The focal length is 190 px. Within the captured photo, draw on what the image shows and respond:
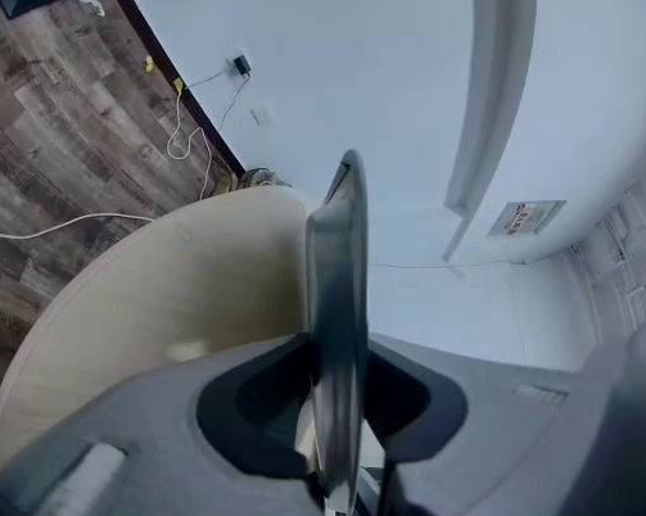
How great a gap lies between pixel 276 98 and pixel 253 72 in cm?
15.2

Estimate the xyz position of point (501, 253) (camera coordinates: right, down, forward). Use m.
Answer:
(1.628, -0.005, 1.387)

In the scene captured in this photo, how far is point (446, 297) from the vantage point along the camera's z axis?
61.00 inches

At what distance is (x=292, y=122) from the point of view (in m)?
0.792

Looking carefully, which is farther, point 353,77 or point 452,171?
point 452,171

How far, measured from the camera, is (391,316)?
1.614m

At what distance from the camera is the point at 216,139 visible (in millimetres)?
876

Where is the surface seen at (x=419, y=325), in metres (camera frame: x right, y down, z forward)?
(0.815, 0.592, 1.526)

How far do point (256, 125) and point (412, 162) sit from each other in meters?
0.853

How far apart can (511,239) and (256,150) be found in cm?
198.7

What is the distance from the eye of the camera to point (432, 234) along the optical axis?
53.56 inches

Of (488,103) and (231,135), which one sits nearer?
(488,103)

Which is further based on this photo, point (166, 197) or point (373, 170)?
point (373, 170)

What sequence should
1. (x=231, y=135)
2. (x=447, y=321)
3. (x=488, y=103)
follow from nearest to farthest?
(x=488, y=103) → (x=231, y=135) → (x=447, y=321)

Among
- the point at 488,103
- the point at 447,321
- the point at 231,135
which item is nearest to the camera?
the point at 488,103

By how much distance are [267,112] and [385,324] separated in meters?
1.718

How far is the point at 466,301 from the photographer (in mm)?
1485

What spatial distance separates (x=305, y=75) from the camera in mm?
588

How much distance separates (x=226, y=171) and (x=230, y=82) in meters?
0.512

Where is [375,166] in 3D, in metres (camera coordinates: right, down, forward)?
(0.292, -0.510, 0.982)

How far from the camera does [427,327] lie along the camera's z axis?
1.500 metres

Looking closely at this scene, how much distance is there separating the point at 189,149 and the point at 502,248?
7.684ft

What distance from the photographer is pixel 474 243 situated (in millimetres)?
1282
